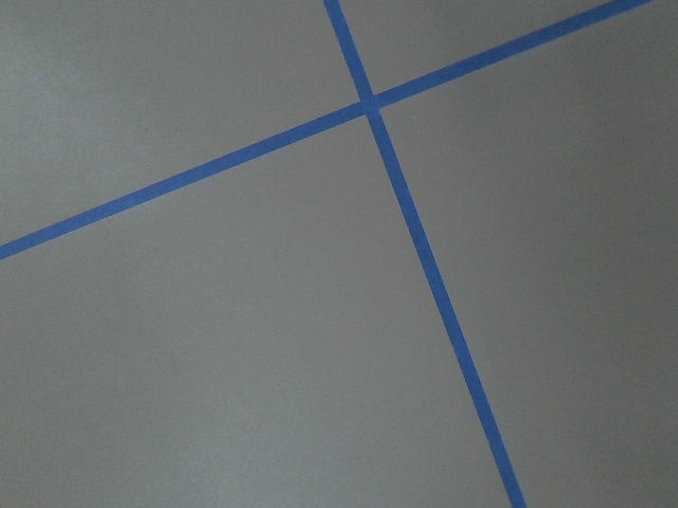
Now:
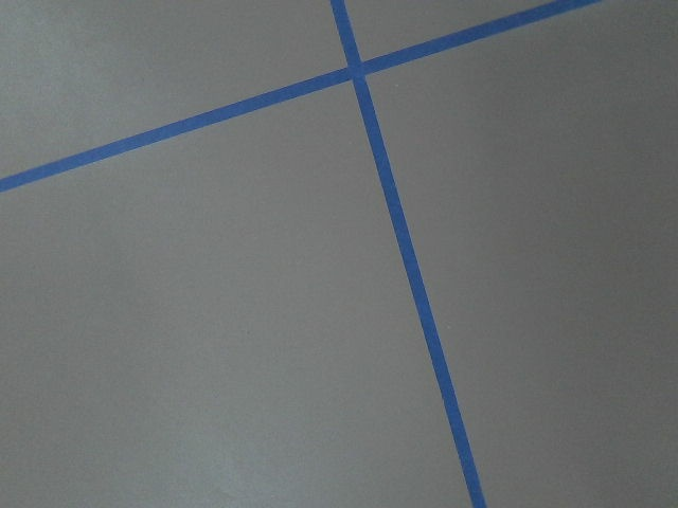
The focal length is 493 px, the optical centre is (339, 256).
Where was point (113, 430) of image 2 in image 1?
[148, 491]
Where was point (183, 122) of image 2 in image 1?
[193, 170]
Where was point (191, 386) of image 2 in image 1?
[224, 441]
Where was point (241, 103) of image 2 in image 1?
[251, 146]
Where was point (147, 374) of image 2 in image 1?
[178, 432]
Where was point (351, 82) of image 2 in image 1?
[364, 116]
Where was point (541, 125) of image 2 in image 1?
[567, 147]
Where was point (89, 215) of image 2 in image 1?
[103, 274]
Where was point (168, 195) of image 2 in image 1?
[184, 247]
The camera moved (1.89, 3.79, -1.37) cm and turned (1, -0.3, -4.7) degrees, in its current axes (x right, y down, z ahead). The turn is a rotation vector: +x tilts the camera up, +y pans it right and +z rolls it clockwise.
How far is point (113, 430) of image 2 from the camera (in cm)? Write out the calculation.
Match in image 1: (148, 491)
Lens distortion: small
With the camera's turn undone = (148, 491) rotated by (-1, 0.3, 4.7) degrees = (130, 485)
Parallax in y = 485 - 430 = 55 px
Pixels from centre = 485 - 256 = 229 px
Depth = (focal length × move down - pixels from centre × move ahead) / parallax = (493 × 3.79 - 229 × (-1.37)) / 55 = (1868.47 - (-313.73)) / 55 = 2182.2 / 55 = 39.7 cm
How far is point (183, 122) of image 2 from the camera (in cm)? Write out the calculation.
Match in image 1: (193, 170)
Lens distortion: small
With the camera's turn undone = (193, 170) rotated by (-1, 0.3, 4.7) degrees = (203, 167)
Parallax in y = 167 - 122 = 45 px
Pixels from centre = 167 - 256 = -89 px
Depth = (focal length × move down - pixels from centre × move ahead) / parallax = (493 × 3.79 - (-89) × (-1.37)) / 45 = (1868.47 - 121.93) / 45 = 1746.54 / 45 = 38.8 cm
